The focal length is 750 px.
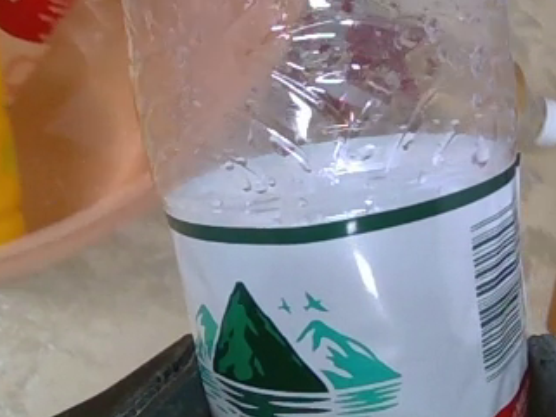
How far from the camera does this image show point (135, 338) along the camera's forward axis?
424mm

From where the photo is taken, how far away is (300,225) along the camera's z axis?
98 millimetres

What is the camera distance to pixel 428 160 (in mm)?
101

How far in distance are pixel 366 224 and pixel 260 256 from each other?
0.01m

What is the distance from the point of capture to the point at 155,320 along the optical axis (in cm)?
42.7

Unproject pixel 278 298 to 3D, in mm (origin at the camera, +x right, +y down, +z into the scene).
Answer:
(0, 12, 101)

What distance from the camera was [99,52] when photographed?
429 millimetres

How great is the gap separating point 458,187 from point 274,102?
0.03m

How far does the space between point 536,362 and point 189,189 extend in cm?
6.4

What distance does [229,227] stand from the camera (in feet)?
0.34

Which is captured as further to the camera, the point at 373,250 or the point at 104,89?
the point at 104,89

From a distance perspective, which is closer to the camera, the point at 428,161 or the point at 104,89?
the point at 428,161

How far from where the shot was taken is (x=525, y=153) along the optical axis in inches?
19.60

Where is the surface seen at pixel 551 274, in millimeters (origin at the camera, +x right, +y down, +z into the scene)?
(189, 45, 491)

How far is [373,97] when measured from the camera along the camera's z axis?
10.3 cm

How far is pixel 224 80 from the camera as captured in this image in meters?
0.11

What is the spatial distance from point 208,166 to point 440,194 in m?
0.03

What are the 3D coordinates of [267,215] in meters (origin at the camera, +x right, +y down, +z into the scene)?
(-0.001, 0.001, 0.100)

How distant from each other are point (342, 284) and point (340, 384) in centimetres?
1.4

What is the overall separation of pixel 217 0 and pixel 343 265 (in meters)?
0.04
